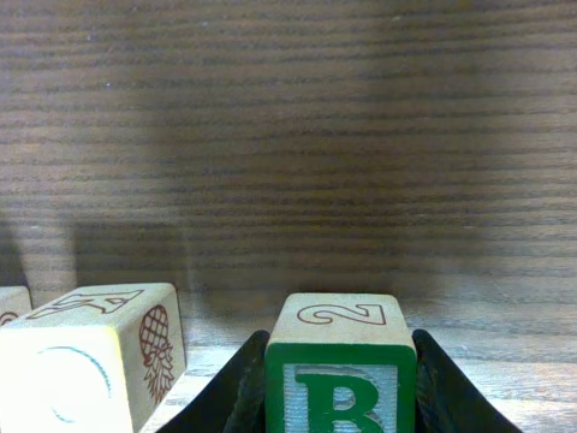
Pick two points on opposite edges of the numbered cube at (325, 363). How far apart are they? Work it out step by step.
Physical span ≈ 2.9 cm
Edges: (266, 363), (415, 363)
Span in the image = 415 - 266 = 149 px
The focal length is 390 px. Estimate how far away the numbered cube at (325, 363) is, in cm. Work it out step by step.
Depth = focal length · physical span / span in the image = 390 · 2.9 / 149 = 7.6 cm
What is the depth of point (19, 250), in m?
0.11
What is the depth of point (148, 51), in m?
0.10
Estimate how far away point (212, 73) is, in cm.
10.3
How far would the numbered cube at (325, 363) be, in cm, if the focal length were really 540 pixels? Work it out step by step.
Depth = focal length · physical span / span in the image = 540 · 2.9 / 149 = 10.5 cm
